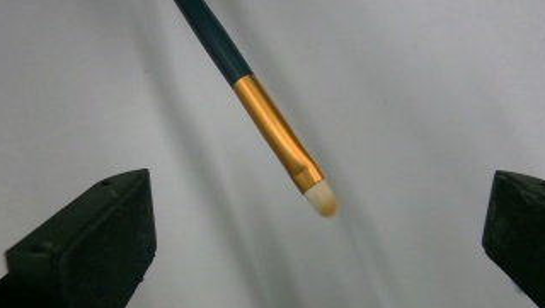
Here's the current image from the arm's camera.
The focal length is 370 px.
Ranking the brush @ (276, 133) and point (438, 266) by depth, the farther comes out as point (438, 266).
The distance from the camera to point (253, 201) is 6.0 inches.
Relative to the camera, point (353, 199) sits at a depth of 5.9 inches.
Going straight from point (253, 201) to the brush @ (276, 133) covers 2.4 inches.
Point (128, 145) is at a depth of 6.3 inches.
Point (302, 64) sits 6.5 inches from the camera.
